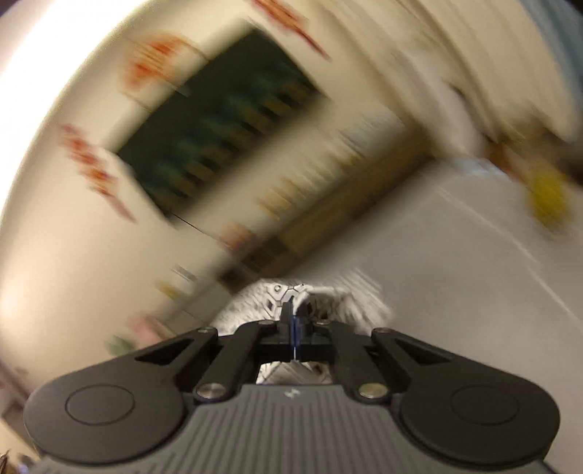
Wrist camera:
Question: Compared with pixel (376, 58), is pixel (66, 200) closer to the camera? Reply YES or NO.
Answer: NO

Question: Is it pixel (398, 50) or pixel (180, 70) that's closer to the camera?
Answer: pixel (398, 50)

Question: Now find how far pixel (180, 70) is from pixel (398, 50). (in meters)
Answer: 1.4 m

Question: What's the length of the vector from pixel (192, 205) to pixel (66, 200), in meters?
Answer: 1.3 m

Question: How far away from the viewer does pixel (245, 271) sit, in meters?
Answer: 1.8 m

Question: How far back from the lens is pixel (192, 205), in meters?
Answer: 1.8 m

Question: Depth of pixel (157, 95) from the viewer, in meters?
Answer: 1.5 m

